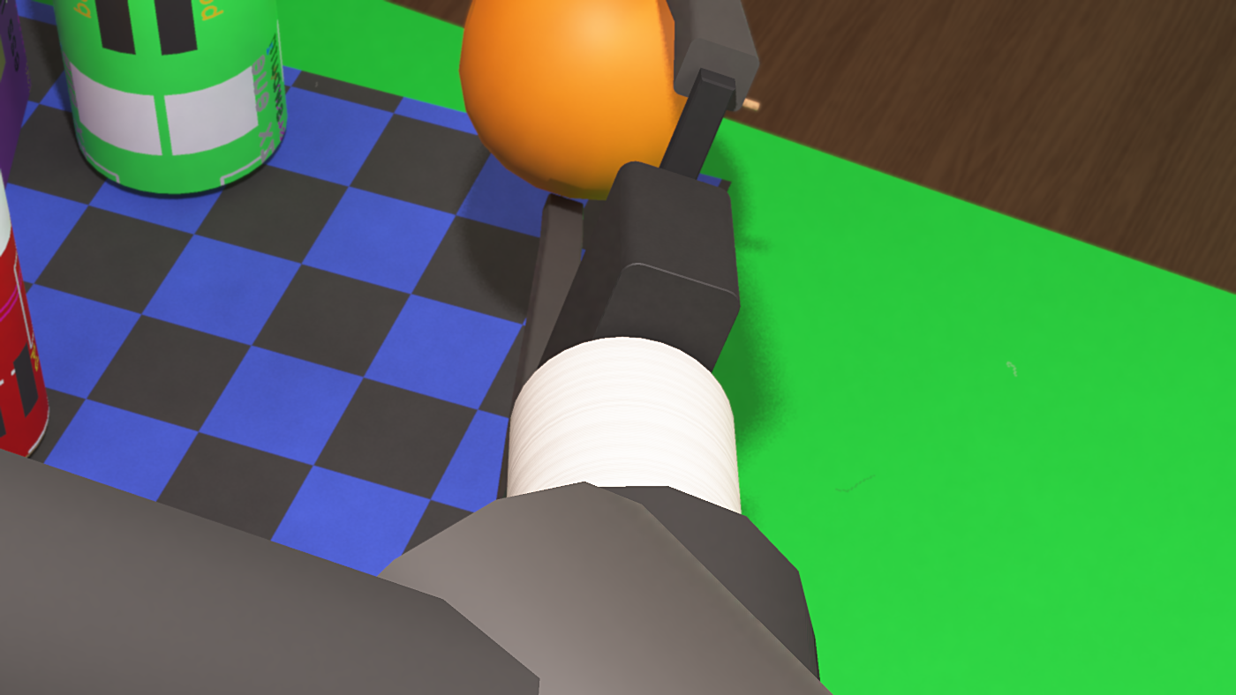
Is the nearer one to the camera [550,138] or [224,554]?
[224,554]

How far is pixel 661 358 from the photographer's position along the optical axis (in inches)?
23.20

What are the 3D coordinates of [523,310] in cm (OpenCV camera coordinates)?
(-3.0, -1.2, 88.8)

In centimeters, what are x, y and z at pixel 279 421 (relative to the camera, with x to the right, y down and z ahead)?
(-10.4, 2.3, 85.4)

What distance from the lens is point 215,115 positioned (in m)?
0.893

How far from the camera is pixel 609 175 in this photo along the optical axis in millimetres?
750

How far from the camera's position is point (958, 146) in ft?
6.465

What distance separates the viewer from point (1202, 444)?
85.4 centimetres

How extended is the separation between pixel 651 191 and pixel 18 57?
0.384 meters

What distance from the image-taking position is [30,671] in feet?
1.374

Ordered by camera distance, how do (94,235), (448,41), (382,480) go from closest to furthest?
(382,480) → (94,235) → (448,41)

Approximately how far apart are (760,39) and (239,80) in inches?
46.69

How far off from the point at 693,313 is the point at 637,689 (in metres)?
0.155

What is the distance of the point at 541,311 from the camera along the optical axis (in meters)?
0.739

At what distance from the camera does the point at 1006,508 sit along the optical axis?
32.92 inches

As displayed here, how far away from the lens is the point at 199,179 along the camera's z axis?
0.910 m

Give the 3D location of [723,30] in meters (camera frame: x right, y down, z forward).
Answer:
(0.024, -0.072, 0.631)

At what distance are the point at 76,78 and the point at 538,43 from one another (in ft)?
0.729

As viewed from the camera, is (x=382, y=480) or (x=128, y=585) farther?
(x=382, y=480)

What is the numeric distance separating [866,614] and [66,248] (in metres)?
0.291

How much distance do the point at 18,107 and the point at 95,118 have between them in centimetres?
4.9

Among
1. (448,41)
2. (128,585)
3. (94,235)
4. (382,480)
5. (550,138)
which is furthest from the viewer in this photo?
(448,41)

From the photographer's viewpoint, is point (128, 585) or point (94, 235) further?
point (94, 235)
